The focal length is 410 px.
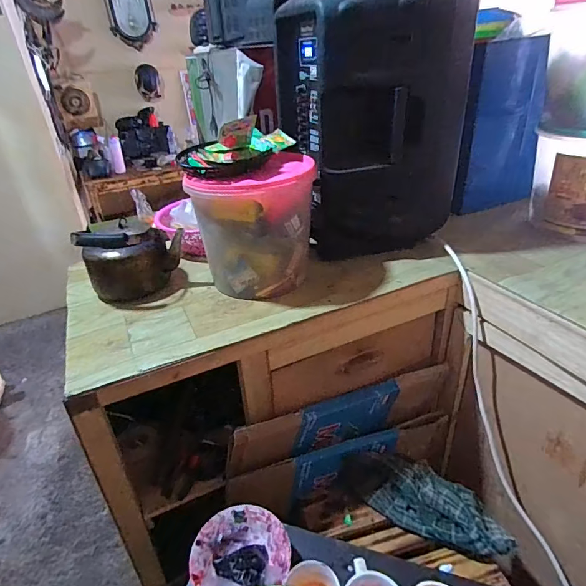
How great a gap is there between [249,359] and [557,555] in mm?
751

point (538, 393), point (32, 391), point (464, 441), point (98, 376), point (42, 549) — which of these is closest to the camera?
point (98, 376)

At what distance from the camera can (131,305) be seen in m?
0.841

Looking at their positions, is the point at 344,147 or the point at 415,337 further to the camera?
the point at 415,337

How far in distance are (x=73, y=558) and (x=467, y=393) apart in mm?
1480

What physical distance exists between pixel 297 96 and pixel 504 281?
1.897 feet

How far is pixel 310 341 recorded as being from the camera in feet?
2.599

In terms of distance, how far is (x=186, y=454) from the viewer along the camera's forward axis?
86.9 centimetres

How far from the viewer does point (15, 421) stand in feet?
6.728

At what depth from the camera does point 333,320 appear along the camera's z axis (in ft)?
2.601

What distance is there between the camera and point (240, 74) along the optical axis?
3.974 ft

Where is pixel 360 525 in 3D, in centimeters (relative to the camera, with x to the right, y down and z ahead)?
(13.4, 47.1, 86.0)

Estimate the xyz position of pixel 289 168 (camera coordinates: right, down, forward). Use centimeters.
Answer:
(-0.9, -25.1, 81.8)

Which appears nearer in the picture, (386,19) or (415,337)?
(386,19)

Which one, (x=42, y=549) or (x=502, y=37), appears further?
(x=42, y=549)

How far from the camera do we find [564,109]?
89.6cm

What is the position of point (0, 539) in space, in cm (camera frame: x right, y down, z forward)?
(-112.4, 94.7, 153.0)

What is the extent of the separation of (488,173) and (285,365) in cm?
90.4

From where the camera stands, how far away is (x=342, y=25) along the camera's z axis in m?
0.708

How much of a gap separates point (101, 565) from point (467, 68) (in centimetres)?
180.9

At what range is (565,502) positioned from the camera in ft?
2.764

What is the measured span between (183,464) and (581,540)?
785 millimetres

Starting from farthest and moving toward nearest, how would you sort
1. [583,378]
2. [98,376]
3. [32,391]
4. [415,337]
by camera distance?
[32,391] > [415,337] > [583,378] > [98,376]
